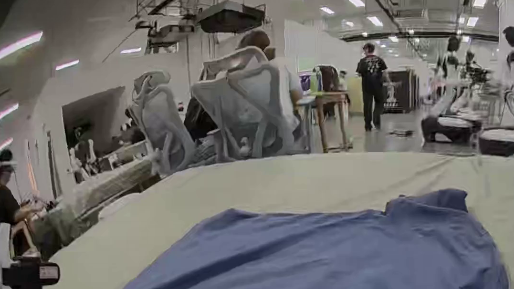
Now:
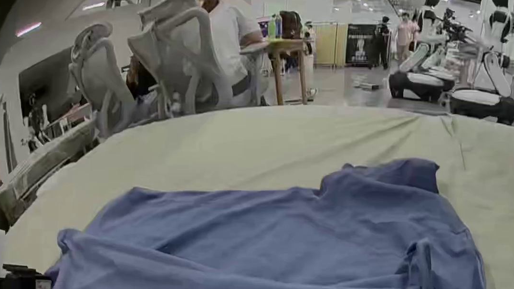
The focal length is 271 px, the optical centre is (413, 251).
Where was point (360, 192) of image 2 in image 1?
[413, 211]
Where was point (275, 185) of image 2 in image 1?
[349, 209]
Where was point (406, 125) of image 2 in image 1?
[441, 166]
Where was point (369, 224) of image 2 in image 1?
[421, 231]
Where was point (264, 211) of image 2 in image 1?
[346, 225]
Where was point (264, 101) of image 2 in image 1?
[310, 148]
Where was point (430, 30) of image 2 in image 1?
[454, 74]
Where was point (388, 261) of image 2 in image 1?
[435, 250]
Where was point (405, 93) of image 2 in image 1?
[437, 136]
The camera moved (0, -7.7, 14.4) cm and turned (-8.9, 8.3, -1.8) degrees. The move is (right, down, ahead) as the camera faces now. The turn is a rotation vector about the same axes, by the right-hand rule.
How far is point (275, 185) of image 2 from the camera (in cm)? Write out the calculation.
Same point in image 1: (349, 209)
Lens distortion: too large to triangulate
Depth ≈ 37.4 cm
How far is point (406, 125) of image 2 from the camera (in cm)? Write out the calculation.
Same point in image 1: (441, 166)
Lens distortion: too large to triangulate
Depth ≈ 66.2 cm
